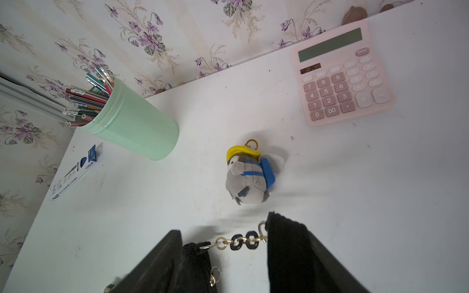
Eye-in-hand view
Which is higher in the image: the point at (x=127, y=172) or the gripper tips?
The point at (x=127, y=172).
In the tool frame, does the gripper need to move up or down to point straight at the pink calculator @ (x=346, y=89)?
Up.
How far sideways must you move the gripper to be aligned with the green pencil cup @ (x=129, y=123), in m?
0.192 m left.
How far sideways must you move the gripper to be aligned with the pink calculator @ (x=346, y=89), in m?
0.169 m right.
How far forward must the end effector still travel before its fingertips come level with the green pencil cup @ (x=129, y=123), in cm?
21.3 cm.
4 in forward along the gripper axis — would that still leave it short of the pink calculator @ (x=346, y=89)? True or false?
True.
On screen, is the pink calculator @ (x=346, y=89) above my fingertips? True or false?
True.
